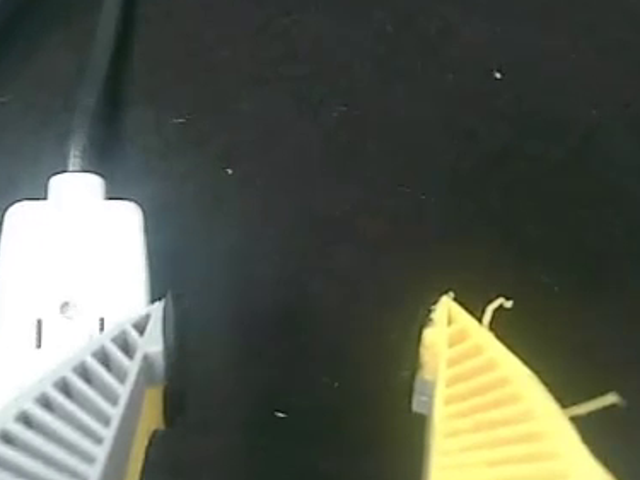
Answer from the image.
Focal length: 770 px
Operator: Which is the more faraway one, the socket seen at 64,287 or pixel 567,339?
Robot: Pixel 567,339.
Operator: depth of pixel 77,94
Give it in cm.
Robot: Approx. 19.9 cm.
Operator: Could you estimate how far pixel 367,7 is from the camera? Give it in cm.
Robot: Approx. 22.8 cm.
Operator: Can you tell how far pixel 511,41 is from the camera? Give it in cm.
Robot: Approx. 23.1 cm.
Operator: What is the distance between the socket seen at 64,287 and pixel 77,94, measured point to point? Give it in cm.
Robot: Approx. 6.4 cm.
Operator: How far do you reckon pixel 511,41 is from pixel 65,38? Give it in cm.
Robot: Approx. 12.7 cm.
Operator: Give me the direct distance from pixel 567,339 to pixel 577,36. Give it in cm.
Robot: Approx. 9.4 cm.
